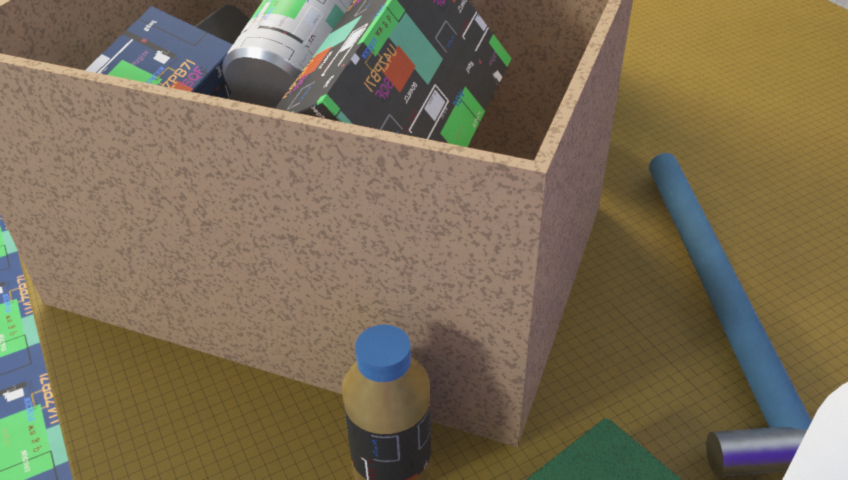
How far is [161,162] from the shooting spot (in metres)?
0.466

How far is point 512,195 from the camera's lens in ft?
1.273

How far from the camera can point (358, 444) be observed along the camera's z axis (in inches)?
18.32

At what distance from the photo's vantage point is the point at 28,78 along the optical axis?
0.461 meters

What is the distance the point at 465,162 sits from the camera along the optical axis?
1.265ft

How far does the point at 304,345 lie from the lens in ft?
1.745

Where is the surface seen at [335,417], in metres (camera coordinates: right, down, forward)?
(-0.059, 0.119, 0.539)

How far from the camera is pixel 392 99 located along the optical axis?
0.459 metres

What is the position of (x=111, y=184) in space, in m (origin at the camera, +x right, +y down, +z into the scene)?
(-0.193, -0.034, 0.496)

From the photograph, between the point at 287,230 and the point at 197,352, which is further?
the point at 197,352

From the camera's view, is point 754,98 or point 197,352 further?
point 754,98

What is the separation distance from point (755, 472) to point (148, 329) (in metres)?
0.424

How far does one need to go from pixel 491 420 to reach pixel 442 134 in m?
0.182

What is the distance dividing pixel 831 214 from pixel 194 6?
0.579 m

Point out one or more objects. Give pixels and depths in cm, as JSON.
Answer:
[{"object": "bottle", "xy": [387, 408], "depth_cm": 43.9}]

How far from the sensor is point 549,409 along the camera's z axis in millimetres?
540

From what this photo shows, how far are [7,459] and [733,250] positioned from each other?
1.252 metres

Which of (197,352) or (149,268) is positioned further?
(197,352)
